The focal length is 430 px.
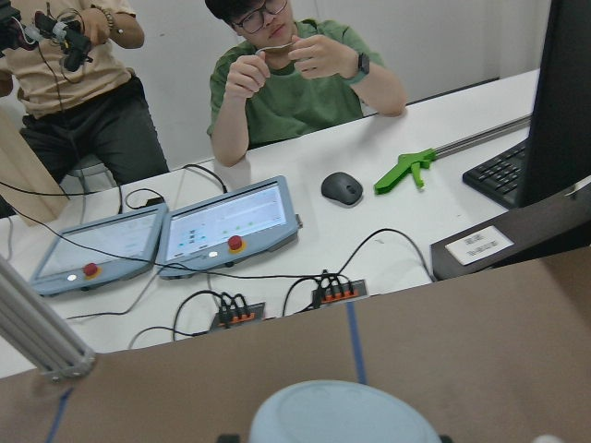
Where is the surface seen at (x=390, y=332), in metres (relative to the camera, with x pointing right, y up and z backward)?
(0.115, -0.138, -0.523)

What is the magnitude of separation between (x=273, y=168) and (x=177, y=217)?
27.0 cm

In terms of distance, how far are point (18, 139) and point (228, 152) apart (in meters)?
0.550

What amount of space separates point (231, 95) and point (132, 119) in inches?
26.91

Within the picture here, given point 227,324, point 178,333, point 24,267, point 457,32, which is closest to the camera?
point 227,324

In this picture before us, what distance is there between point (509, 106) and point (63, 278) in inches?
42.78

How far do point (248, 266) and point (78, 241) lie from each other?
46.4 cm

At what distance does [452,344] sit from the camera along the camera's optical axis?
0.490 m

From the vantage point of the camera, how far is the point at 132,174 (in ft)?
4.466

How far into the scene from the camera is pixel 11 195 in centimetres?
113.2

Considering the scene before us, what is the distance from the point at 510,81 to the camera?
1.096m

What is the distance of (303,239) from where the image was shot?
0.853 m

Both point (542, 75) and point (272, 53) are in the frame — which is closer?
point (542, 75)

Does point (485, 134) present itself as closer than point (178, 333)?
No

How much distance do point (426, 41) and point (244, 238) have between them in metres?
1.889

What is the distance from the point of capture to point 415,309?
53.9cm

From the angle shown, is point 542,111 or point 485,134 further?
point 485,134

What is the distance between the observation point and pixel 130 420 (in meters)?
0.526

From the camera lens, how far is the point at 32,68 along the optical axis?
53.23 inches

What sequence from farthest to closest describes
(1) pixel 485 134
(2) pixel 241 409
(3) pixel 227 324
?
(1) pixel 485 134 > (3) pixel 227 324 > (2) pixel 241 409

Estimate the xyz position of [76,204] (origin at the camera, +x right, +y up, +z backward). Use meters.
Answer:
(-0.628, 0.045, -1.217)

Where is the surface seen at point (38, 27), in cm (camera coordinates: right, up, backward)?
(-56.8, 42.5, -93.5)

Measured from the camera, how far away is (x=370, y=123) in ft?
3.705
